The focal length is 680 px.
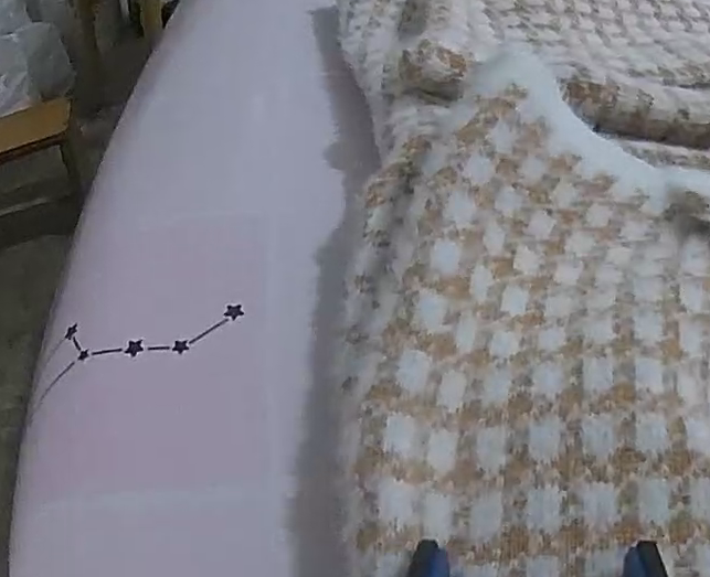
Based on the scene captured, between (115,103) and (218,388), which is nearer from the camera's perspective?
(218,388)

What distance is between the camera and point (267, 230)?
214mm

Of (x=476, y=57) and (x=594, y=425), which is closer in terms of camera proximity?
(x=594, y=425)

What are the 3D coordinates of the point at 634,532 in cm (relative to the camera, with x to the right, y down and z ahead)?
(5.2, 4.6, 11.4)

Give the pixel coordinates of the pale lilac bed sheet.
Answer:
[172, 490]

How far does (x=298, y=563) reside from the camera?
136mm

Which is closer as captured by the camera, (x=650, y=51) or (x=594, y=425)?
(x=594, y=425)

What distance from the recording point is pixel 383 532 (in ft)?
0.397

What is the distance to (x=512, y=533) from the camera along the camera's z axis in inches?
4.73

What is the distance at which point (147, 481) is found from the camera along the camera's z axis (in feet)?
0.501

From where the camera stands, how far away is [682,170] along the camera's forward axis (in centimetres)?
19.7

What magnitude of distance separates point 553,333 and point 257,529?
0.080 meters

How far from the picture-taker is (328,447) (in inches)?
6.17

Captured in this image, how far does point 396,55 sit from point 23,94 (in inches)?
46.45

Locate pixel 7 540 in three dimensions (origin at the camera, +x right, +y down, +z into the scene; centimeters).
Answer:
(-39.4, 24.4, 63.5)

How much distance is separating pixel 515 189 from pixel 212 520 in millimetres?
111

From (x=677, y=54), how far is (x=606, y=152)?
10.2 cm

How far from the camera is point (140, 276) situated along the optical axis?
203 mm
